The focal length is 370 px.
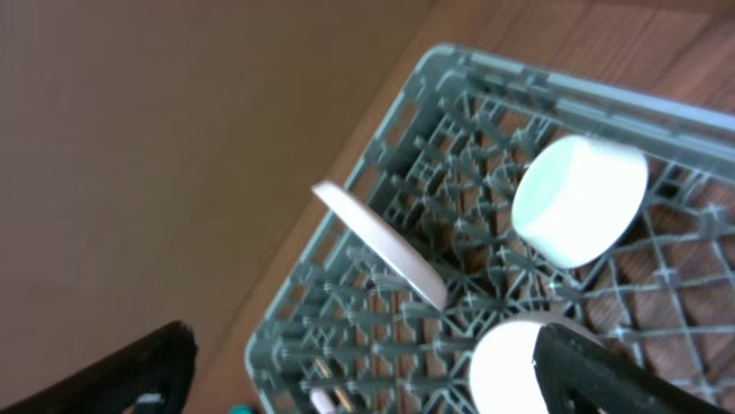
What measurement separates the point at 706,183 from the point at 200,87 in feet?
1.80

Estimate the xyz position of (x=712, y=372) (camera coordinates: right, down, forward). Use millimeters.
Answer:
(273, 131, 291)

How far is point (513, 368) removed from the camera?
0.29 m

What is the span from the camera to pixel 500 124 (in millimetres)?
478

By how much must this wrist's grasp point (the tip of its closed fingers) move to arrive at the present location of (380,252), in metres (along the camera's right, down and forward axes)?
(0.013, 0.004, 0.209)

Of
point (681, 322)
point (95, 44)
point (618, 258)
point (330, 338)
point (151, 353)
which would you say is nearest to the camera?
point (151, 353)

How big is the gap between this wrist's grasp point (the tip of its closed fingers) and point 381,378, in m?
0.42

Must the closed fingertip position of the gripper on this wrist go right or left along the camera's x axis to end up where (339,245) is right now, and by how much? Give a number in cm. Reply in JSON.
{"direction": "left", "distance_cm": 3.4}

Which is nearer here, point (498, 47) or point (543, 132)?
point (543, 132)

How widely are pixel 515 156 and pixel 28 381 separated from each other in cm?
74.4

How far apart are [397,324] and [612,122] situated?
1.072 ft

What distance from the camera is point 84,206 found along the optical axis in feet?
1.53

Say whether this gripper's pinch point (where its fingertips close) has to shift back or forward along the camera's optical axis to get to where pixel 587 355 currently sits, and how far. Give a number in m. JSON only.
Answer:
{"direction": "back", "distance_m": 0.020}

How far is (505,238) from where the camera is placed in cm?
42.0

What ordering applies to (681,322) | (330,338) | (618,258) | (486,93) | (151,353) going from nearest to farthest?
(151,353) < (681,322) < (618,258) < (486,93) < (330,338)

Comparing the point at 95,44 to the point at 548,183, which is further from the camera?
the point at 95,44

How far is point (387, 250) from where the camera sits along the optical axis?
30.4cm

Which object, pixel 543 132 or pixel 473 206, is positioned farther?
pixel 473 206

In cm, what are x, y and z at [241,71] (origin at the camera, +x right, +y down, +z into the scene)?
(-16.5, -17.9, 50.1)

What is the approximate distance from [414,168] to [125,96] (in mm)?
371

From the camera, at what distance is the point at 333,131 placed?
0.63m

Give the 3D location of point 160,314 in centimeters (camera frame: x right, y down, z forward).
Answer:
(-33.8, 18.1, 61.3)

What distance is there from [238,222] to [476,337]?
1.324ft

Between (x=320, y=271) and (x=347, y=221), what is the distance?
21.9 centimetres

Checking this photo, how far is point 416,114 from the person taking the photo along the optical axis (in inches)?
19.41

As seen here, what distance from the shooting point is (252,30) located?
485 mm

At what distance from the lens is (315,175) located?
65.1cm
